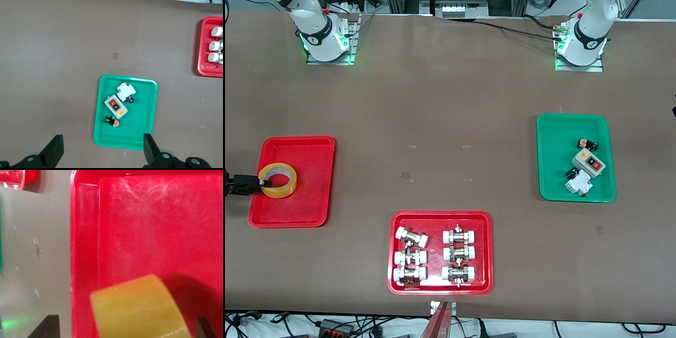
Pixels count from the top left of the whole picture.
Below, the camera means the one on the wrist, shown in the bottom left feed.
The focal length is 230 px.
### Which way, and how far, should the hand shift sideways to be centered on the tray at column 203, row 225 (cm)?
right: 5.6

### What's the approach distance from the fingertips to the tray at column 203, row 225 (cm)? Number only.
2.1

### To get my fingers lined up with the tape at column 143, row 333, which way and how far do I move sideways (cm)?
right: 1.0

### In the eye-in-hand camera, how far vertically is the tray at column 203, row 225 from the gripper's approach line (cm)?
up: 6.7

### What's the depth of the tape at column 143, row 333 in this frame (cm)? Number only.
14.4

